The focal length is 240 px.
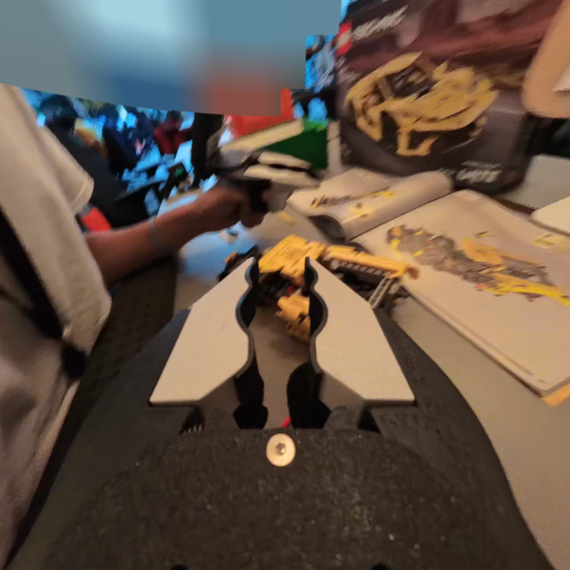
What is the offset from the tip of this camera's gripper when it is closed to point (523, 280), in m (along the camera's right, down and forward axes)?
(0.247, 0.010, 0.094)

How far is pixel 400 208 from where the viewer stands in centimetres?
36.5

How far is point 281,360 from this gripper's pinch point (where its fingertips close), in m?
0.134

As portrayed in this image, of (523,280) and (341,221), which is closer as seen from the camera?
(523,280)

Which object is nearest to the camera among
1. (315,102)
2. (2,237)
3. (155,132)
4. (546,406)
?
(546,406)

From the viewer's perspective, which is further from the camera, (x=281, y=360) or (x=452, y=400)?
(x=281, y=360)

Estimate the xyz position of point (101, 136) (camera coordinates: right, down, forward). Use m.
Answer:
(-2.749, -2.229, 3.580)

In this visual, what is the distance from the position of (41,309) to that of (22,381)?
0.071 meters

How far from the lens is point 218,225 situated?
0.403 meters

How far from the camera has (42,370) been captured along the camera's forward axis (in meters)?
0.255

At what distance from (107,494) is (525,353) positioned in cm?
27.8

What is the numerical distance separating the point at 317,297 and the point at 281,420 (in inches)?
6.04

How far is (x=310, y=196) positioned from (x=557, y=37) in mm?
365

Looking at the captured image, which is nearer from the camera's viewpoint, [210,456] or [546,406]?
[210,456]

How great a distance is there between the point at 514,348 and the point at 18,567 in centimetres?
28.8

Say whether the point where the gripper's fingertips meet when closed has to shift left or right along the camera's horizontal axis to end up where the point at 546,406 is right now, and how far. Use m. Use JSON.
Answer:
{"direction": "right", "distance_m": 0.187}

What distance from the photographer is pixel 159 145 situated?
282.9 cm

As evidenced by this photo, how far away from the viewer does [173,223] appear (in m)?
0.376

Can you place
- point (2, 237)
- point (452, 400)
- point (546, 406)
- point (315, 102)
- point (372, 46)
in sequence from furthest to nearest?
point (315, 102), point (372, 46), point (2, 237), point (546, 406), point (452, 400)

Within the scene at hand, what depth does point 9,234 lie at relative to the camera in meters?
0.224

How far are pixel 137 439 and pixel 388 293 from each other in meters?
0.223

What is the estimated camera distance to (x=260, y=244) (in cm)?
43.4

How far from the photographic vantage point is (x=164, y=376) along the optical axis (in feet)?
0.225

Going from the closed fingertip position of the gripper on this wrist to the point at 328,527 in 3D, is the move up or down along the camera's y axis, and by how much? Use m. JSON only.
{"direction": "down", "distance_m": 0.056}

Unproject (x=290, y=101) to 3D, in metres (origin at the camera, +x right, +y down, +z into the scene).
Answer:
(0.024, -0.796, 1.035)

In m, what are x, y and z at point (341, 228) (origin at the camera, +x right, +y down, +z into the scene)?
(0.085, -0.085, 0.360)

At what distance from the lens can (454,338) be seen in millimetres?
222
